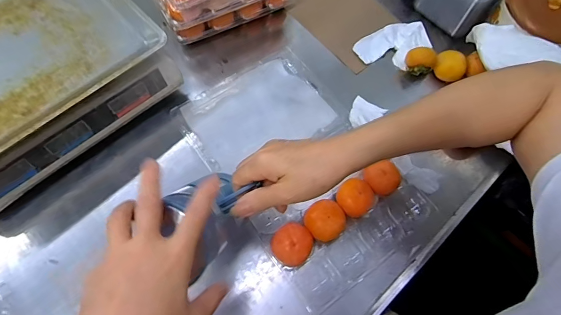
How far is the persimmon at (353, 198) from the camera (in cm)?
49.0
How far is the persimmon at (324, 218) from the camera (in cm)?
47.4
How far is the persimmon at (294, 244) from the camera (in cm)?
46.0
